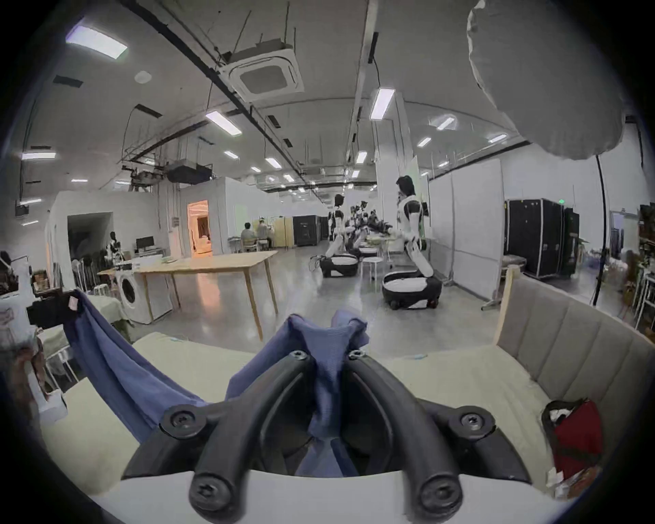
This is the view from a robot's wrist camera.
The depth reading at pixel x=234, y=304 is two hundred sixty-four centimetres.
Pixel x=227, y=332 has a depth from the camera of one hundred eighty-four centimetres.
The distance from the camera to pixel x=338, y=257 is three hundred sixty-two centimetres.
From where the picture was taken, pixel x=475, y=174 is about one hundred eighty-seven centimetres away.
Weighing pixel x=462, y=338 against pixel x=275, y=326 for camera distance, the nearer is pixel x=462, y=338.
